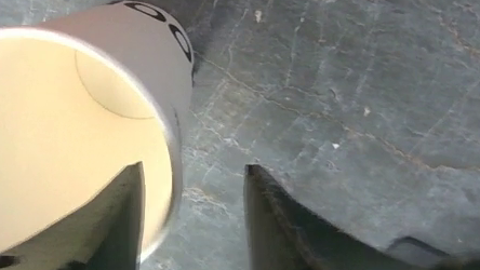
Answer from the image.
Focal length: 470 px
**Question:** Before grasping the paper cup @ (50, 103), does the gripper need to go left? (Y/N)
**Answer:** Y

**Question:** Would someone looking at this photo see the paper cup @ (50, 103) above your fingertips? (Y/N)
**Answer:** Y

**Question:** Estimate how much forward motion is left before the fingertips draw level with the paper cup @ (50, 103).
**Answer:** 0.060 meters

